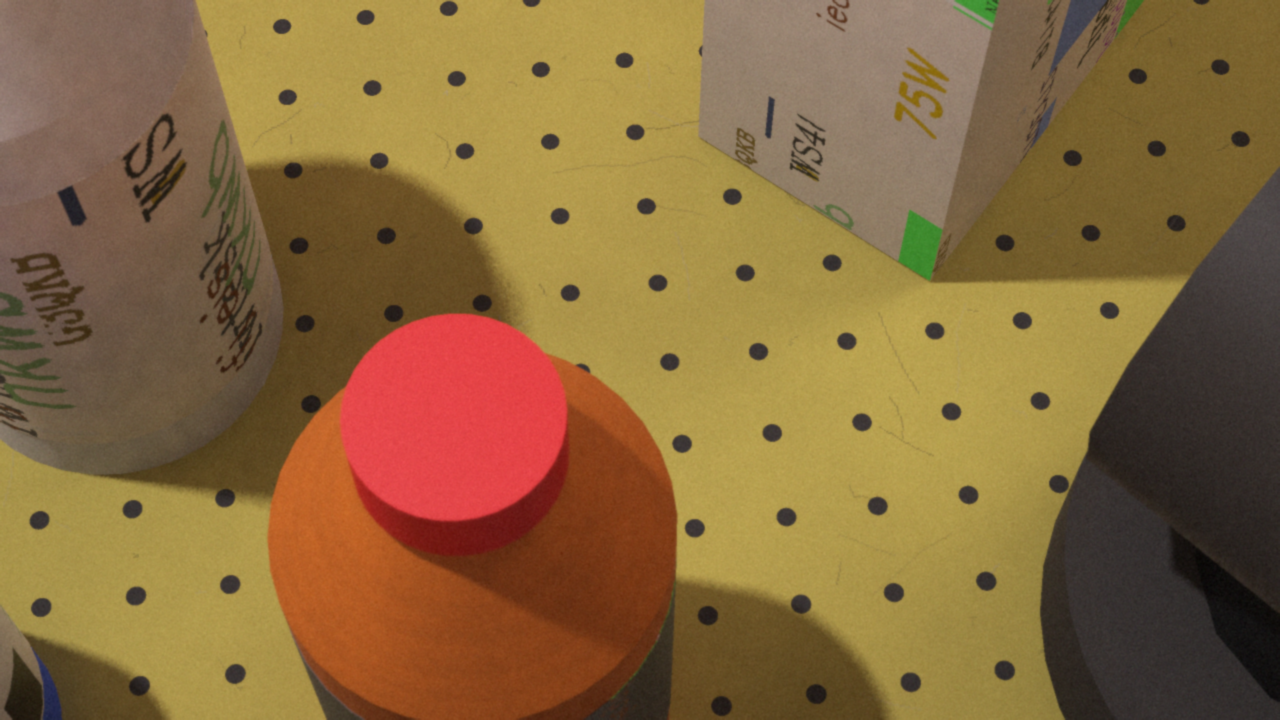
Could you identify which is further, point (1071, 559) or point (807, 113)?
point (807, 113)

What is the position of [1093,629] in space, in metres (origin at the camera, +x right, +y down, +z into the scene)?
(0.077, 0.046, 0.398)

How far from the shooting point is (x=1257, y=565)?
0.340 metres

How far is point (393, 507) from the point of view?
0.994 feet

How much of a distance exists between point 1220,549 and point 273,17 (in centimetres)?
24.0

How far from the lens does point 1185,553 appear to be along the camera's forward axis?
40.3 cm

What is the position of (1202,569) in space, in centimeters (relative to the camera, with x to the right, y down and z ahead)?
(9.6, 3.6, 39.9)

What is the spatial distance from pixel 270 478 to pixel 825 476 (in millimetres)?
106

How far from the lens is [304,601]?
334 millimetres

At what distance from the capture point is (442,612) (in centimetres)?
32.1

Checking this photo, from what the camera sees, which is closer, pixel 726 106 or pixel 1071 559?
pixel 1071 559

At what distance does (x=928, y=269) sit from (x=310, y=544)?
0.171 meters

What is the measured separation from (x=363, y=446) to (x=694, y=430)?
15.2cm

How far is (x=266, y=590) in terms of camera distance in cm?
43.7

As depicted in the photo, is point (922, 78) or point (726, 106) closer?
point (922, 78)

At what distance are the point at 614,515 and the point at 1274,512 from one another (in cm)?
9.4

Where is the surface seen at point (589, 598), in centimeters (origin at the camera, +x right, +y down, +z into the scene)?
(-0.7, 3.4, 32.8)

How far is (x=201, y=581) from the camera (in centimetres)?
43.8

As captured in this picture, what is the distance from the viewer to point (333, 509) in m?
0.327

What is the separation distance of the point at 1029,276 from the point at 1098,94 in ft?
0.151

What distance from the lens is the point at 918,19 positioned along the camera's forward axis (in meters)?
0.394
